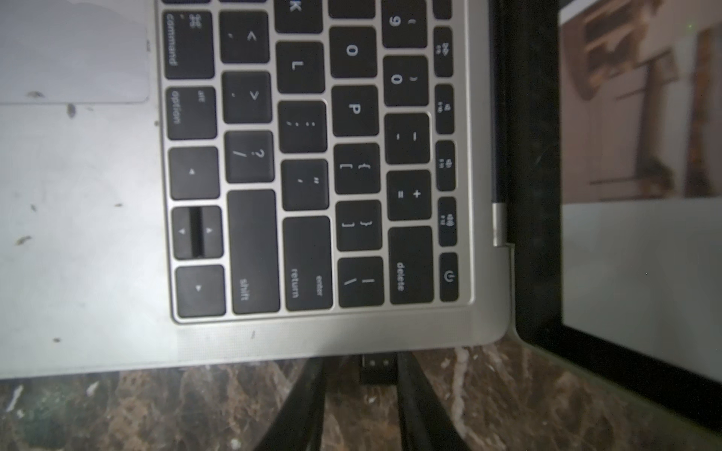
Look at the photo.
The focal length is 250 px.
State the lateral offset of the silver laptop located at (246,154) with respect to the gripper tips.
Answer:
4.0 cm left
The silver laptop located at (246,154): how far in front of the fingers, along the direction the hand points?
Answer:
Approx. 2.5 cm
